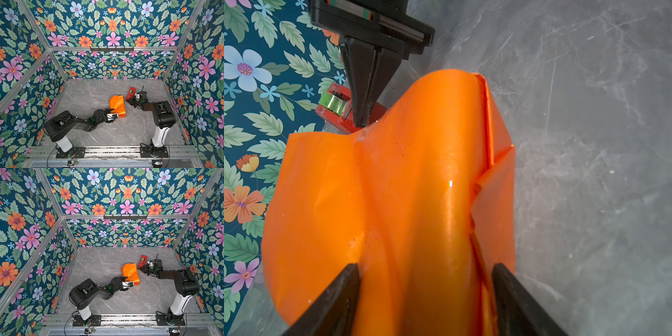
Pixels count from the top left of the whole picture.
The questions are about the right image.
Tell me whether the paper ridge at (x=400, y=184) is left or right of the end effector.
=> Left.
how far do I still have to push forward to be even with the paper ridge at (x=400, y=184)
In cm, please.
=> 1.4 centimetres.
